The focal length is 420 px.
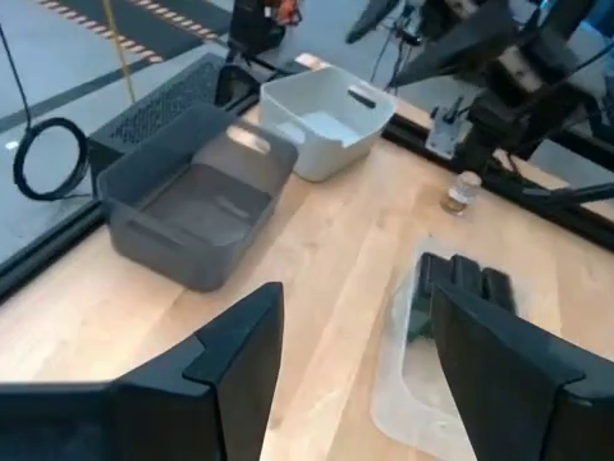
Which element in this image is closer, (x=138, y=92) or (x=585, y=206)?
(x=585, y=206)

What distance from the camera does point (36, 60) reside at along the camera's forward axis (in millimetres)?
2020

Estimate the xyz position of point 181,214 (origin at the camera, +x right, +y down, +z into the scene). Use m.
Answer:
(-0.143, -0.018, 0.476)

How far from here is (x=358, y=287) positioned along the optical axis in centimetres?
47.9

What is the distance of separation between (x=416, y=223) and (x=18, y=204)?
4.644 ft

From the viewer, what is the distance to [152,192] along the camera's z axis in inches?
18.74

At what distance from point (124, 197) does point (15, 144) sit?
1.54 m

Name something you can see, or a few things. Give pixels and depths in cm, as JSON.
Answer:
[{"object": "dark grey matte bin", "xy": [193, 204], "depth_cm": 49.3}, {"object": "light grey bin", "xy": [324, 115], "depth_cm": 71.2}]

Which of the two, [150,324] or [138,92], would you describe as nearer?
[150,324]

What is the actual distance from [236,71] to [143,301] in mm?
439

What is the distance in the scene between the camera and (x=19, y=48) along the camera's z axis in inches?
80.63

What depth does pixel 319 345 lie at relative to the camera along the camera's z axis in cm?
41.2

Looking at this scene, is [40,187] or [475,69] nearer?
[475,69]

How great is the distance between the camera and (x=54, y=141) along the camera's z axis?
1594 mm

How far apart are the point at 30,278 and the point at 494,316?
405 mm

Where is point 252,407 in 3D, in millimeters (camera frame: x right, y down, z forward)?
(-10, 33, 77)

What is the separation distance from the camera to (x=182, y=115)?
46.5 cm

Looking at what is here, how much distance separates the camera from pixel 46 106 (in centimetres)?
181.7
